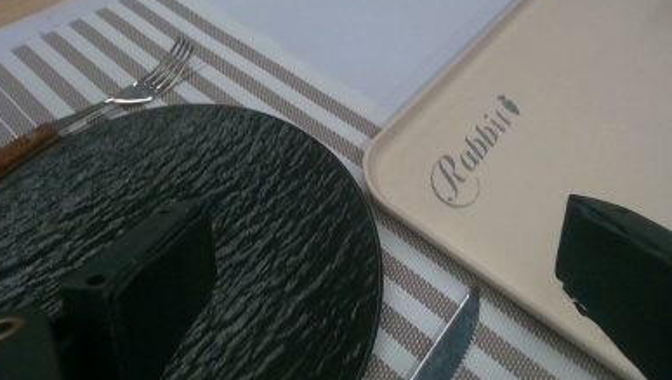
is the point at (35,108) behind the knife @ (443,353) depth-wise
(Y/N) Y
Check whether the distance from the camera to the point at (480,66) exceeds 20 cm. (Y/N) Y
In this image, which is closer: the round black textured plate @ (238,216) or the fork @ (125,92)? round black textured plate
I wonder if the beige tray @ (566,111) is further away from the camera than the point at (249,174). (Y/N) Y
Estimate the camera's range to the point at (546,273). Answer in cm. 19.3
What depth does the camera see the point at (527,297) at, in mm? 180
